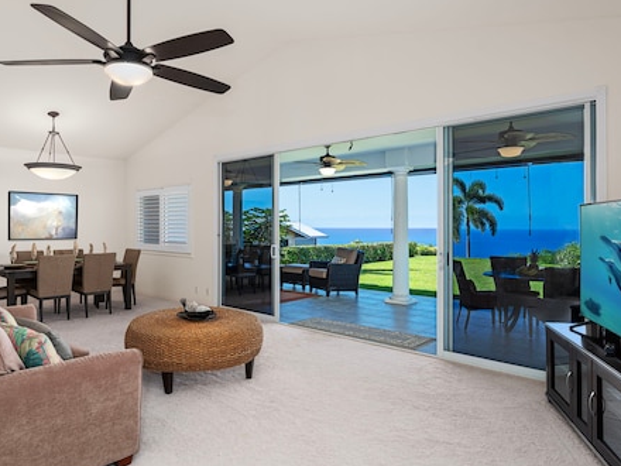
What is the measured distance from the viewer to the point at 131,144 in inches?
287

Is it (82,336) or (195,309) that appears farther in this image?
(82,336)

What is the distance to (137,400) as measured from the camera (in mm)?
2166

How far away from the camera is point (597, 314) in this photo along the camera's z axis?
2.82m

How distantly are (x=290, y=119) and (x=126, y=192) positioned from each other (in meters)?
4.27

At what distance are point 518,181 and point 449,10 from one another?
1.53 metres

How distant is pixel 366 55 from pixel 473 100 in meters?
1.29

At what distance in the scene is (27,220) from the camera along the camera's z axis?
6638 millimetres

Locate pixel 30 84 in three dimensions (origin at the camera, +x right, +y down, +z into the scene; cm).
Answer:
(-337, -179, 482)

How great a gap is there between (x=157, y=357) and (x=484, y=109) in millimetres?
3411

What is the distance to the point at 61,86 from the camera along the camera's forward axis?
5.03 meters

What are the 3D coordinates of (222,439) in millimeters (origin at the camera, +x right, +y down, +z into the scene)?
(-521, 1208, 2458)

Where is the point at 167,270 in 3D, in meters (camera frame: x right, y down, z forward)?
(-2.43, 0.63, 7.01)

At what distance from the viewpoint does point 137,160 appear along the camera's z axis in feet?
25.2

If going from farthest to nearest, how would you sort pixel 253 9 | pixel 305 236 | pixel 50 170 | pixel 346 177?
1. pixel 305 236
2. pixel 346 177
3. pixel 50 170
4. pixel 253 9

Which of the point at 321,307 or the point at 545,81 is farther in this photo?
the point at 321,307

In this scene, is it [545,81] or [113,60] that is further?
[545,81]

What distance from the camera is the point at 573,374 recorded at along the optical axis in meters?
2.79

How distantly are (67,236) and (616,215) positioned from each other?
24.6 feet

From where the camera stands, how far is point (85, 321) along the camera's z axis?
17.4 feet

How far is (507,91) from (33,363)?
13.1 feet

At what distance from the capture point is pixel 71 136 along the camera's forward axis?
645cm

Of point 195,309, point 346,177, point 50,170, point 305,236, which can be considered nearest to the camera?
point 195,309
